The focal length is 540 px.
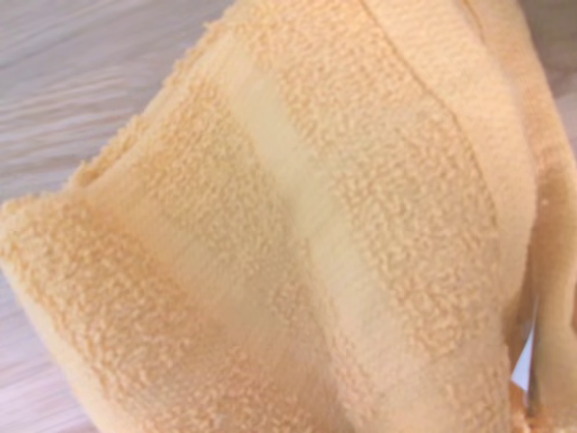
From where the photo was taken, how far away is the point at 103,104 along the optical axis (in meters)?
0.172

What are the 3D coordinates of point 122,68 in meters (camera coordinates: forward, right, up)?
(0.172, -0.055, 0.048)

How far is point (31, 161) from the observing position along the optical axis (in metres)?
0.172

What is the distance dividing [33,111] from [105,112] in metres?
0.023

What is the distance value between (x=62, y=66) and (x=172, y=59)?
0.035 metres

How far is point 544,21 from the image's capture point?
0.172m

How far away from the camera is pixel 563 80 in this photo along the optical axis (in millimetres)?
173

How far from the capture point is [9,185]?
0.172 m

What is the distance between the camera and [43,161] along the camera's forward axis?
0.563 ft

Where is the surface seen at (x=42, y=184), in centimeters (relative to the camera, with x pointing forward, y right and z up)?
(17.2, -8.0, 1.1)

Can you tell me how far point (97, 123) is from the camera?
0.171 m

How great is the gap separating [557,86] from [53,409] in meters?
0.197

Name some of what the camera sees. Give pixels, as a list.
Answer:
- cloth [298, 234]

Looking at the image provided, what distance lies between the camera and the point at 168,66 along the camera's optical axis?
17.1cm
